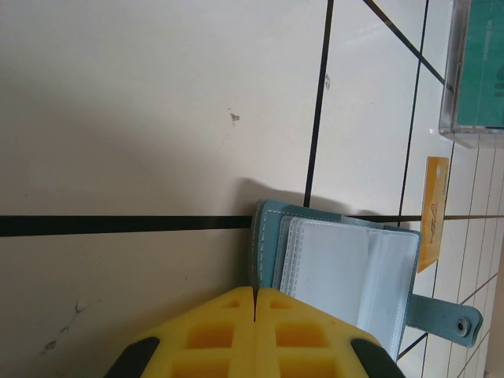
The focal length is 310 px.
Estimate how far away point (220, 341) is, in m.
0.073
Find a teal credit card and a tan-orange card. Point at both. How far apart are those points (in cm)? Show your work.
Teal credit card: pixel (482, 82), depth ≈ 22.9 cm
Tan-orange card: pixel (436, 175), depth ≈ 23.5 cm
Difference in the image plane ≈ 7.5 cm
Depth difference = 23.5 − 22.9 = 0.6 cm
Straight-line distance = √(difference in the image plane² + depth difference²) = √(7.5² + 0.6²) = 7.5 cm
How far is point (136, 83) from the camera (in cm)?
7.2
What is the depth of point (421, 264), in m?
0.232
